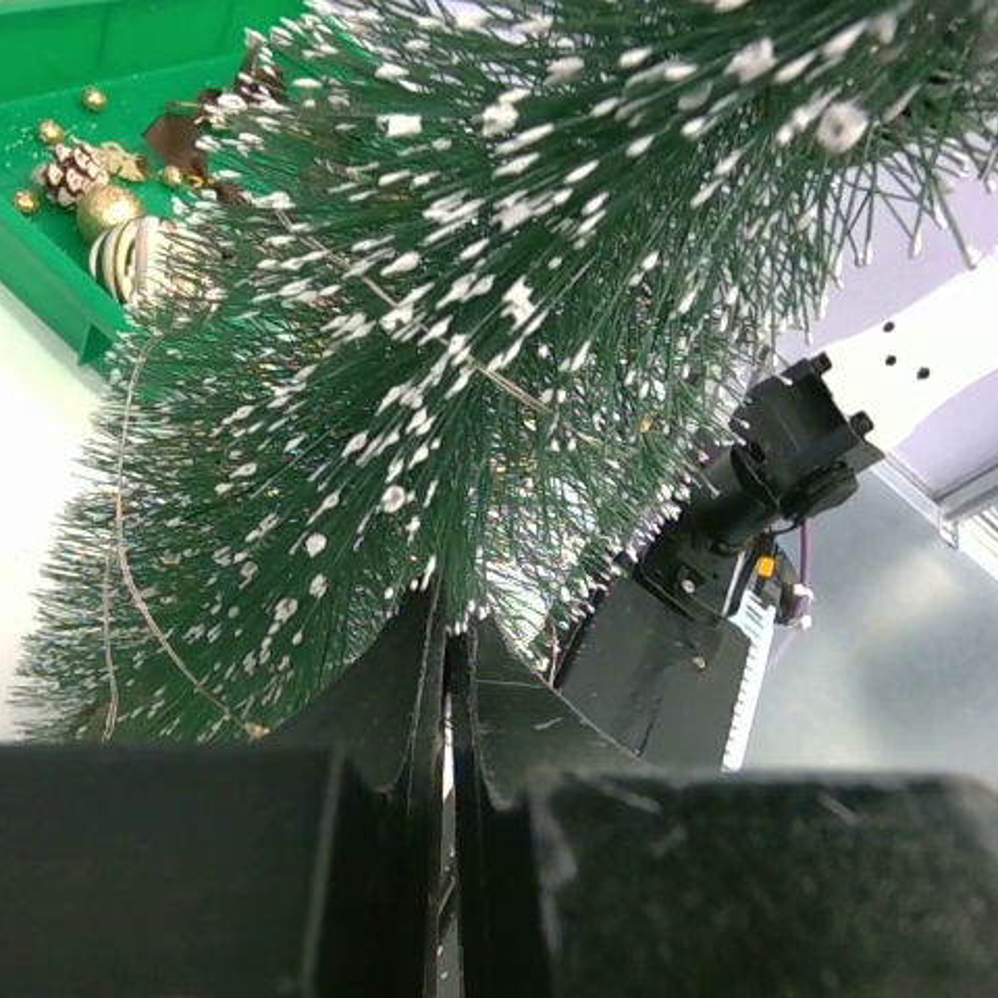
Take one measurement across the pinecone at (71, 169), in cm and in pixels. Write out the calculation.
Physical size ≈ 3.7 cm
Edges: (44, 189), (97, 152)
Apparent size = √((97 − 44)² + (189 − 152)²) = 65 px
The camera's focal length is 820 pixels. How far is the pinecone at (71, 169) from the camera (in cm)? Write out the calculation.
Depth = focal length × physical size ÷ apparent size = 820 × 3.7 ÷ 65 = 46.7 cm
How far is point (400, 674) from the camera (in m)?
0.098
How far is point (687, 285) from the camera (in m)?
0.114
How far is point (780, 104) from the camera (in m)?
0.093
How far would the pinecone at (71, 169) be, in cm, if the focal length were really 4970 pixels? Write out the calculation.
Depth = focal length × physical size ÷ apparent size = 4970 × 3.7 ÷ 65 = 282.9 cm
